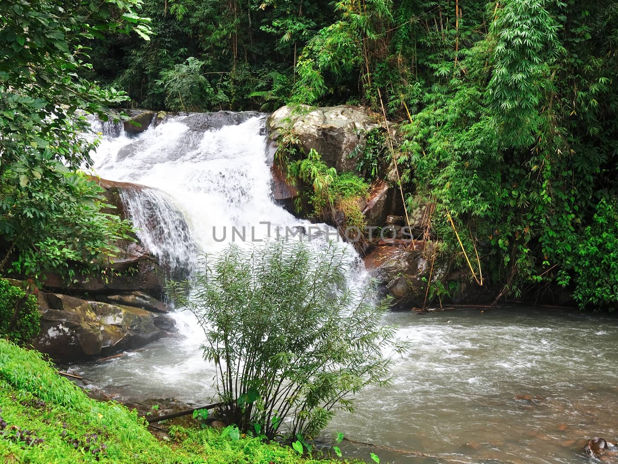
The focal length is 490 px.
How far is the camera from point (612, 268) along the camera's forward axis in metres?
9.28

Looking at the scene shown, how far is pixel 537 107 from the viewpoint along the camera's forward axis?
9369 millimetres

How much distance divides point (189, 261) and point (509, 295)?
6.85 metres

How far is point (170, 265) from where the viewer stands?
8731mm

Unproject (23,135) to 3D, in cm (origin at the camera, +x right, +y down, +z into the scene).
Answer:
(-189, -64, 327)

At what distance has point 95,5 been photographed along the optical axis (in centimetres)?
345

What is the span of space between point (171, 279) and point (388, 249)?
14.5 ft

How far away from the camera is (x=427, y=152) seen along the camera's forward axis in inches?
432

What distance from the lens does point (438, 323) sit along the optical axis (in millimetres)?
9082

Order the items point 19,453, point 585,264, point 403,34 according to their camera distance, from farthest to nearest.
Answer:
point 403,34 → point 585,264 → point 19,453

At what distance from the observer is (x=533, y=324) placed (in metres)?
9.10

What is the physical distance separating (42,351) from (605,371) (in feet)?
24.6

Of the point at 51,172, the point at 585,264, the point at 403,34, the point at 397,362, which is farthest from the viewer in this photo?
the point at 403,34

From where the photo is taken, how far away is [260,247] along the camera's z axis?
519 cm

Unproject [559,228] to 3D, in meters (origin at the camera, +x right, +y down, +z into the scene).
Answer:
(4.96, -0.07, 9.73)

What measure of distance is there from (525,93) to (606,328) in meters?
4.48

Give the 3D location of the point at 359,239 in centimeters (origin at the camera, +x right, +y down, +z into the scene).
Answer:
(107, 17, 1051)

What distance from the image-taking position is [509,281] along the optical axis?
10.00 meters

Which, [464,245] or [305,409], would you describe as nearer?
[305,409]

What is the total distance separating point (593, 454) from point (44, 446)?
4458 millimetres

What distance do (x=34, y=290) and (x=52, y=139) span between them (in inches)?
99.8

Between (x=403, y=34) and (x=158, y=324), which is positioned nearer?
(x=158, y=324)

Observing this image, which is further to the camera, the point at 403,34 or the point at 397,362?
the point at 403,34
